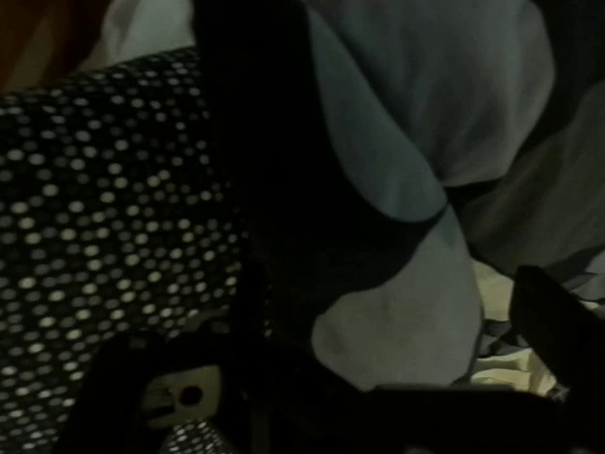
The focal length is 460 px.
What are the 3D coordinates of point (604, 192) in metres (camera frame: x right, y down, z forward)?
(0.138, -0.016, 0.213)

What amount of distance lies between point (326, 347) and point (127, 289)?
87 millimetres

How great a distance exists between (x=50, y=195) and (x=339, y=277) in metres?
0.113

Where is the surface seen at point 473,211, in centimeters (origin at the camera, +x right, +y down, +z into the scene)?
(7.6, -0.7, 20.5)

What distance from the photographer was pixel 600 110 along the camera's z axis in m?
0.179

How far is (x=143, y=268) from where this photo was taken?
19.6 cm

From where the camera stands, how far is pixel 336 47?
108 mm

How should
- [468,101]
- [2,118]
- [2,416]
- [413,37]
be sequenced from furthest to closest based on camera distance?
1. [2,416]
2. [2,118]
3. [468,101]
4. [413,37]

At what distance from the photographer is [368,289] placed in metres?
0.159

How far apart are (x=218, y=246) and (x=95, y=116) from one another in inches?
2.97

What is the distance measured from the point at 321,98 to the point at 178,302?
0.132m

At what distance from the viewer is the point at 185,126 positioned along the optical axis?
20.5 centimetres

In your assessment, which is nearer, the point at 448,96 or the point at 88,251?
the point at 448,96

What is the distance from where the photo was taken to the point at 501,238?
0.736 ft

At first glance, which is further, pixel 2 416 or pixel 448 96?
pixel 2 416

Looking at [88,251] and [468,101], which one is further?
[88,251]

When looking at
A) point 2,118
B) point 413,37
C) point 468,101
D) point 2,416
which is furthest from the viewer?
point 2,416

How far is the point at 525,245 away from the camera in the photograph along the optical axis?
0.760 feet

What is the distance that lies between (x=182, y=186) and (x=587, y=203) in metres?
0.185

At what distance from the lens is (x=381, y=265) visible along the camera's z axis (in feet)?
0.494

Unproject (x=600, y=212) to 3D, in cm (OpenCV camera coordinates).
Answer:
(14.5, -0.7, 22.6)

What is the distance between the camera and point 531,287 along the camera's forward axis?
0.482ft

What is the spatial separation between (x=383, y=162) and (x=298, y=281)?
4.9 centimetres
